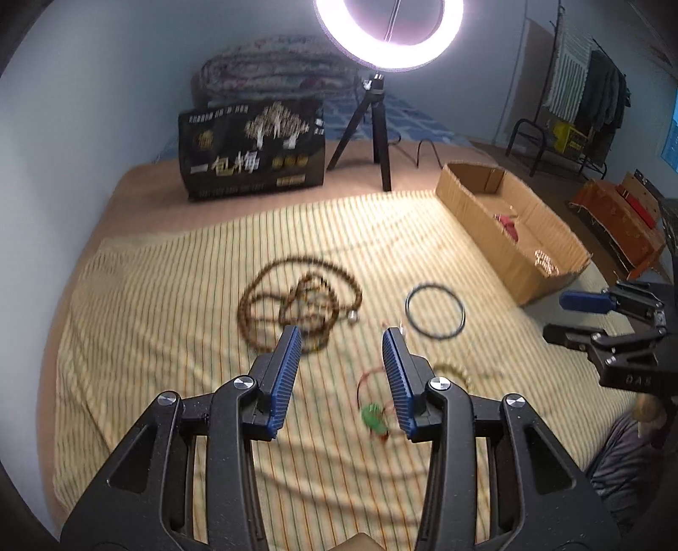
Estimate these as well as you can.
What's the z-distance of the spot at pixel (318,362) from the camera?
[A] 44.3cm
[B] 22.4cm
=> [B]
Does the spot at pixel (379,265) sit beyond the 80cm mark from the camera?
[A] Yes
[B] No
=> [B]
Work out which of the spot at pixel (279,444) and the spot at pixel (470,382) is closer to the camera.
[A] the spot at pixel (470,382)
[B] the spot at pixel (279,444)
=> [B]
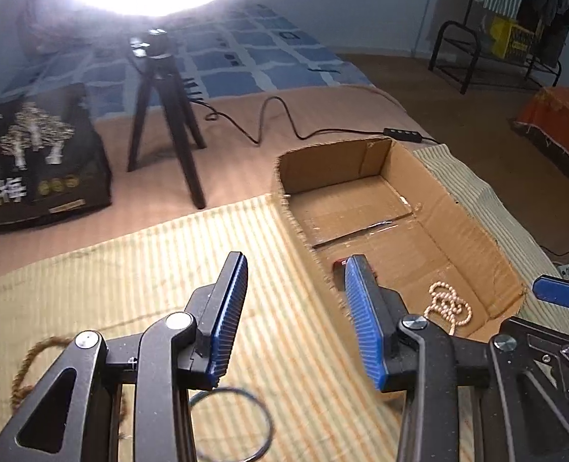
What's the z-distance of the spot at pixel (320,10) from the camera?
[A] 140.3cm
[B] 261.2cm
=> [A]
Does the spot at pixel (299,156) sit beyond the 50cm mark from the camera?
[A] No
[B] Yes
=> [A]
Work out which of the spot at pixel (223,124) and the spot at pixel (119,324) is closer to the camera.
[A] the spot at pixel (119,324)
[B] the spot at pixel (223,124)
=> [A]
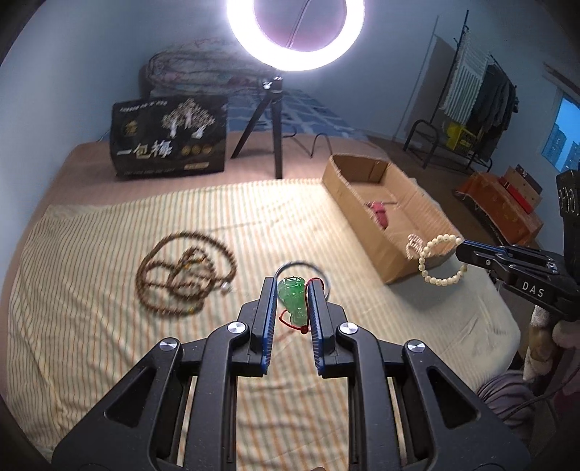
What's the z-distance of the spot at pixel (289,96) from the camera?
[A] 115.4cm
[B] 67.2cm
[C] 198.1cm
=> [A]
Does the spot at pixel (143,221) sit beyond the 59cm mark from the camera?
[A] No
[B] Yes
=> [A]
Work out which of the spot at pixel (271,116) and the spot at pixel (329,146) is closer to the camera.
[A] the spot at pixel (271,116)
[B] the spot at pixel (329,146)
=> [A]
